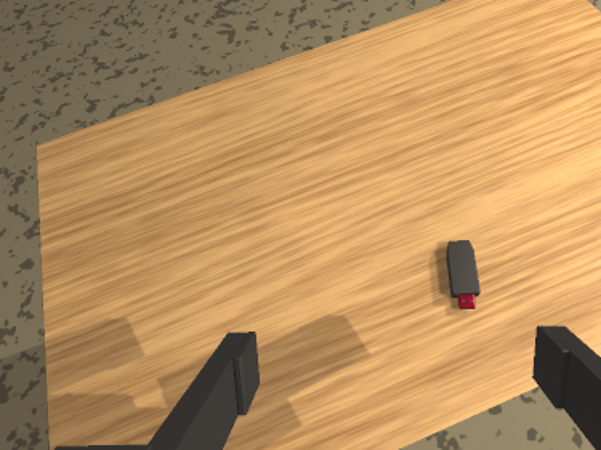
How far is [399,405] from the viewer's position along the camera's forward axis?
0.625 ft

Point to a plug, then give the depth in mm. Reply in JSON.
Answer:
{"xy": [462, 273], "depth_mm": 210}

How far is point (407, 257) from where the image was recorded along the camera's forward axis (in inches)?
9.01

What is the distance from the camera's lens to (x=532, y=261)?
0.692 feet

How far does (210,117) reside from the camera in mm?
317

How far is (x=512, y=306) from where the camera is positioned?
0.661 feet

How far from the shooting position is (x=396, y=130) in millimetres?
276

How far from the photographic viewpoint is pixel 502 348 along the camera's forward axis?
0.632 feet

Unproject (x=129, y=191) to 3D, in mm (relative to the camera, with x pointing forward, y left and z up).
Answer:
(297, 104, 19)

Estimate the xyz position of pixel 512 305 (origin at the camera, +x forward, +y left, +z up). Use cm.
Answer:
(20.2, -10.5, -4.0)

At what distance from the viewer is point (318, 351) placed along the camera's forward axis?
21.3 centimetres
